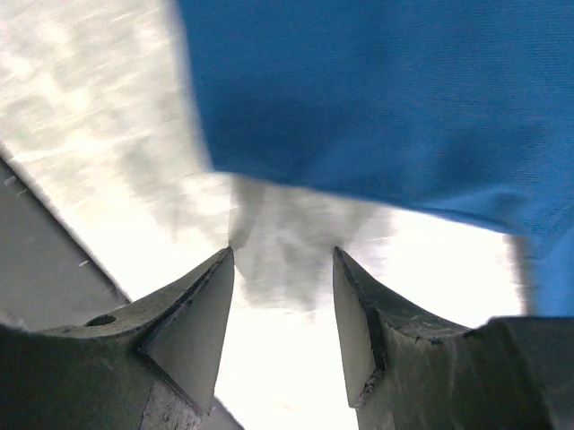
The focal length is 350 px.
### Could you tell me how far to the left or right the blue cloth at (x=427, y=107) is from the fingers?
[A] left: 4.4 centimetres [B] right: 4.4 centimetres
B

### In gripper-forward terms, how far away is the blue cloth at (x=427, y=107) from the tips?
0.8 centimetres

